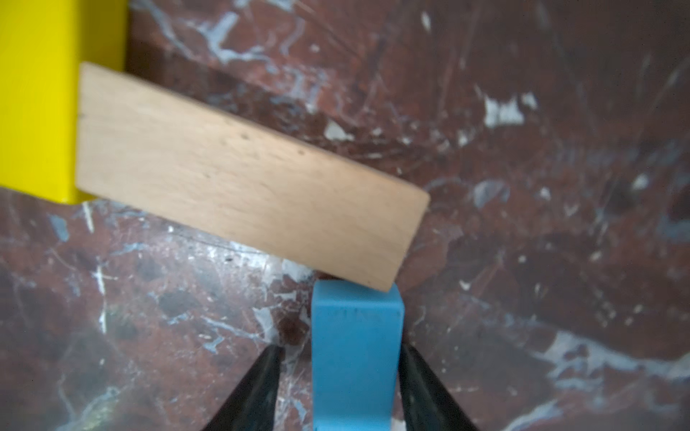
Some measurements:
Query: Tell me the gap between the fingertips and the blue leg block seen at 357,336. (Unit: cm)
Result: 2.3 cm.
